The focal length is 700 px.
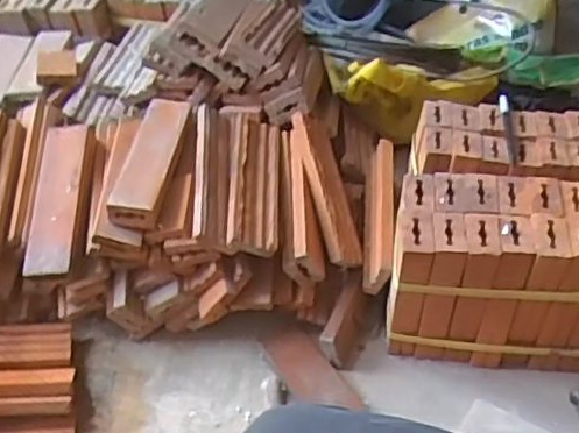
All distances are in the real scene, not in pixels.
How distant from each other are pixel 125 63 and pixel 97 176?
0.298m

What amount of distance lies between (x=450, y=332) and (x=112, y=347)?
474 mm

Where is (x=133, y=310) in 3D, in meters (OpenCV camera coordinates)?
(-0.211, 0.127, 0.953)

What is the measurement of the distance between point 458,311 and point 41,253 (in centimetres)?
53.3

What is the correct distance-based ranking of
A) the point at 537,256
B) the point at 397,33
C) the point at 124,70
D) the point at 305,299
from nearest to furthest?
the point at 537,256 → the point at 305,299 → the point at 124,70 → the point at 397,33

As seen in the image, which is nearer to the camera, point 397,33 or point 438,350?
point 438,350

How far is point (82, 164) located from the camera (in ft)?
3.238

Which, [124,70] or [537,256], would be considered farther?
[124,70]

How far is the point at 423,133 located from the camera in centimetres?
96.0

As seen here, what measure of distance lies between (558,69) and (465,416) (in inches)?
24.80

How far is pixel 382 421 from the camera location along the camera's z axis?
1.748ft

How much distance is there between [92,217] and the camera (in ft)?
3.087

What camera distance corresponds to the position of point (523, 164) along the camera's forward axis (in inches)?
35.36

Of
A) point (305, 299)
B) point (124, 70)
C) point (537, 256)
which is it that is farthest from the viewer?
point (124, 70)

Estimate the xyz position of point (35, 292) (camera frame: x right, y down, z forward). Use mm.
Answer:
(-361, 109, 1004)

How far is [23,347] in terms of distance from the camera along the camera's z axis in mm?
961

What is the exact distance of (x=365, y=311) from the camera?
3.177 feet

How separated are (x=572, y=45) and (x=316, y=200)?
2.566 ft

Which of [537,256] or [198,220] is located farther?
[198,220]

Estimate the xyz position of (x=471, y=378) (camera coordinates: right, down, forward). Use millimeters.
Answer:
(244, 218, 940)

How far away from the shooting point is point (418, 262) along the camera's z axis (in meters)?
0.812

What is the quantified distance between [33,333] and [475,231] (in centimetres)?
61.1

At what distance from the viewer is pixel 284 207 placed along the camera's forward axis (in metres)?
0.983
